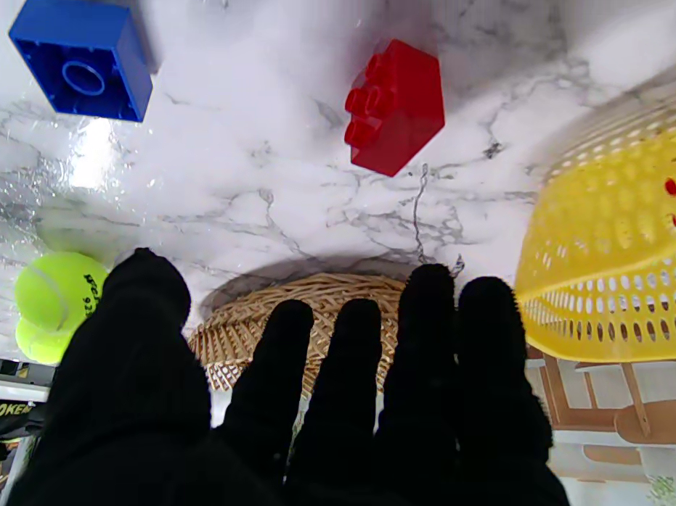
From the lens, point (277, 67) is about 15.2 cm away.
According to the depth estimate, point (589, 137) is 18.1 cm from the camera.
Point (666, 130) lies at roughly 17.6 cm from the camera.
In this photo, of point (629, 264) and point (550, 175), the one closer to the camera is point (629, 264).
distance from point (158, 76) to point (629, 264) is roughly 18.4 cm
